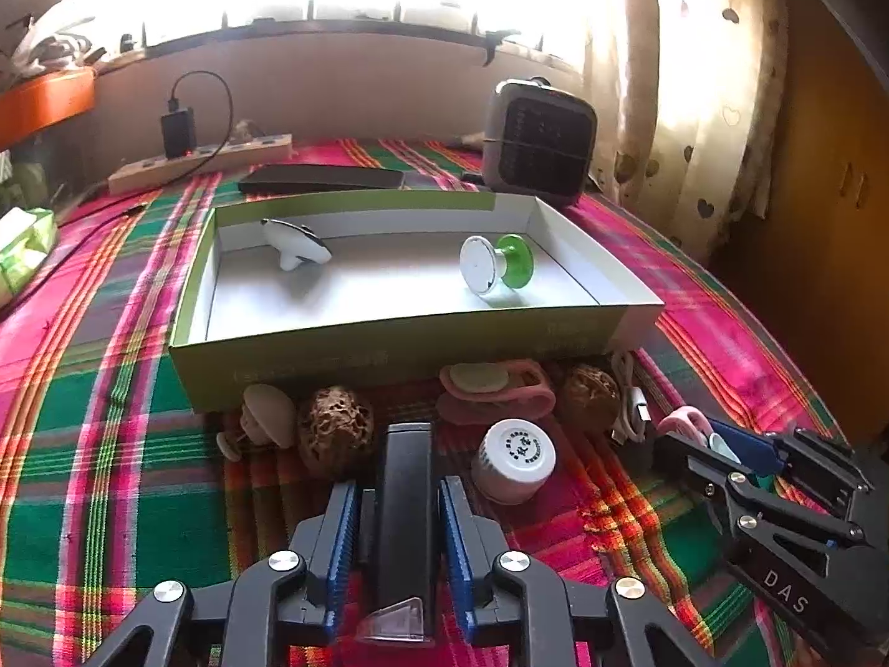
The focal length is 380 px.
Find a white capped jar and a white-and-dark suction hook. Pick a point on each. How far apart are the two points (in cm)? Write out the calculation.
White capped jar: at (515, 462), depth ≈ 12.1 cm
White-and-dark suction hook: at (294, 247), depth ≈ 19.9 cm
Gap across the image ≈ 14.1 cm
Depth gap = 19.9 − 12.1 = 7.8 cm
Straight-line distance = √(gap across the image² + depth gap²) = √(14.1² + 7.8²) = 16.1 cm
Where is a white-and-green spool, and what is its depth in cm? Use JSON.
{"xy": [497, 265], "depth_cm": 19.7}
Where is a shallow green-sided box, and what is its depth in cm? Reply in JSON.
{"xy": [397, 347], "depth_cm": 14.5}
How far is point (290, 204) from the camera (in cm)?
22.3
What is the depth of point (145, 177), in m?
0.36
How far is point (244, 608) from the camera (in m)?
0.06
